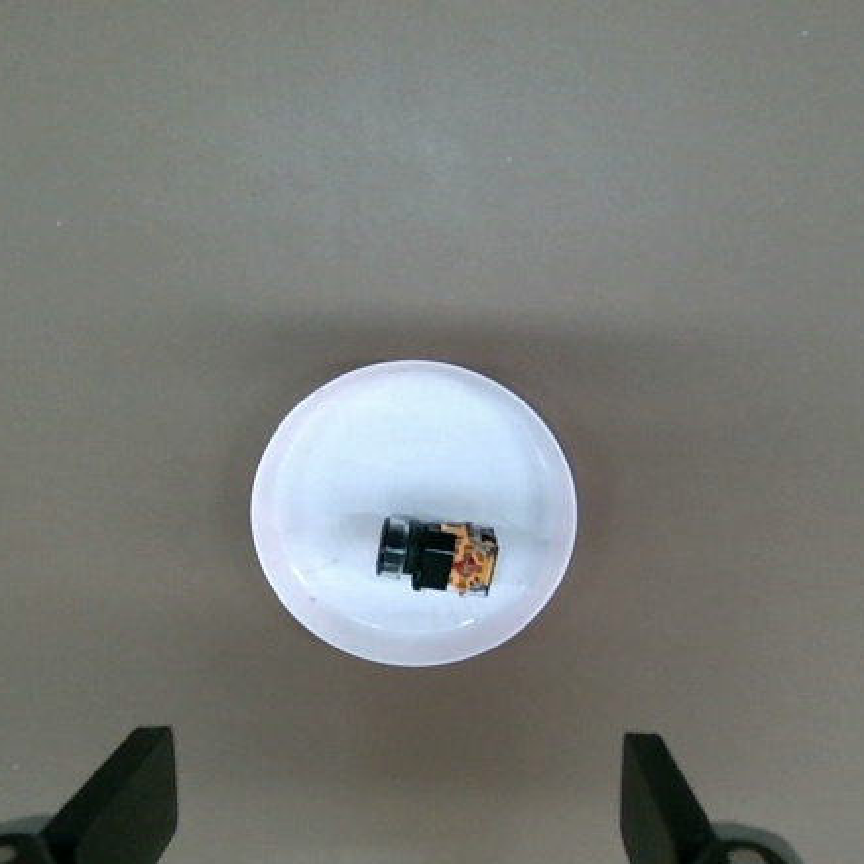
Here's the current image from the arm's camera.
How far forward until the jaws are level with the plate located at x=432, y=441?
Approx. 28.4 cm.
